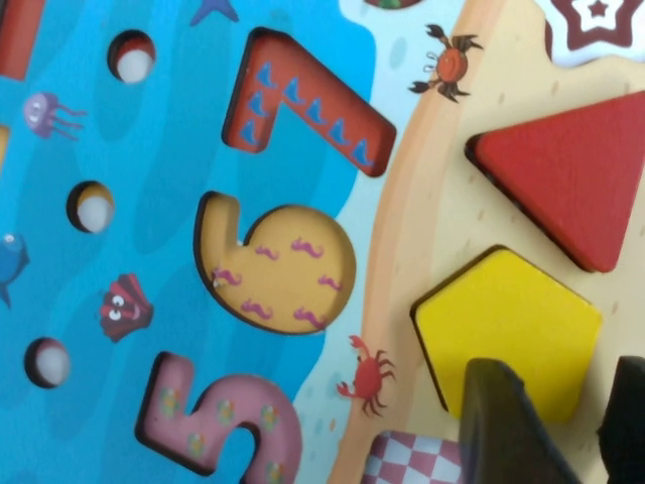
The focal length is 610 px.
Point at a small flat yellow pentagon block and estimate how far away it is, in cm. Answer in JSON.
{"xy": [509, 334], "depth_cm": 12.7}
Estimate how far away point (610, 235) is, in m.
0.119
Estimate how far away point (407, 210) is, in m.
0.133
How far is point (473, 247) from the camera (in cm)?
13.0
